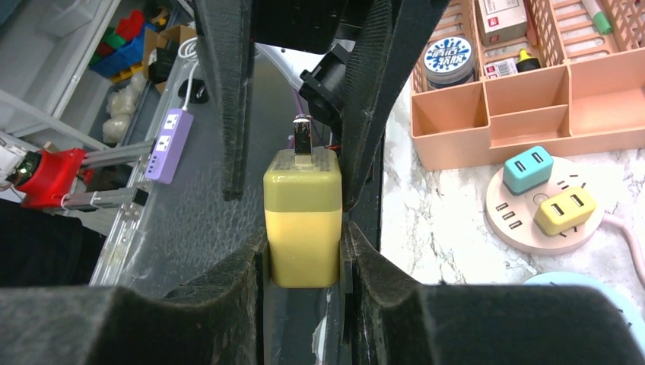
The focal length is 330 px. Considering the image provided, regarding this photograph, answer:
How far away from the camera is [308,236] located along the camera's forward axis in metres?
0.114

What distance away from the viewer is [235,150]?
0.355ft

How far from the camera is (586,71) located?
13.47 inches

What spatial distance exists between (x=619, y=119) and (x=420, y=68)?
0.760ft

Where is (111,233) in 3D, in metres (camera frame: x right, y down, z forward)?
(-0.444, 0.100, 0.680)

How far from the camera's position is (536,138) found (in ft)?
1.296

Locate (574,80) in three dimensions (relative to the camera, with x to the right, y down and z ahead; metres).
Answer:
(0.272, -0.114, 0.354)

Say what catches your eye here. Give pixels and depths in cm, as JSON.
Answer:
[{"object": "yellow plug", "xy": [303, 217], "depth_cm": 11.1}]

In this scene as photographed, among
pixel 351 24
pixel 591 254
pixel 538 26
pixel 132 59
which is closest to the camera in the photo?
pixel 351 24

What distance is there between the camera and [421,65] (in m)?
0.454

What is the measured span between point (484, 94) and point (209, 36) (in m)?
0.345

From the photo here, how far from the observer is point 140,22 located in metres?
2.173

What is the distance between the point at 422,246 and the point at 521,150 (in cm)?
16.2

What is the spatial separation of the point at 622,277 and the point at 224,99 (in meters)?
0.404

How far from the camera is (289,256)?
11.6 centimetres

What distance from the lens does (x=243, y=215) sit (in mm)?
557

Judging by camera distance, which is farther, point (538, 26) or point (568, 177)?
point (538, 26)
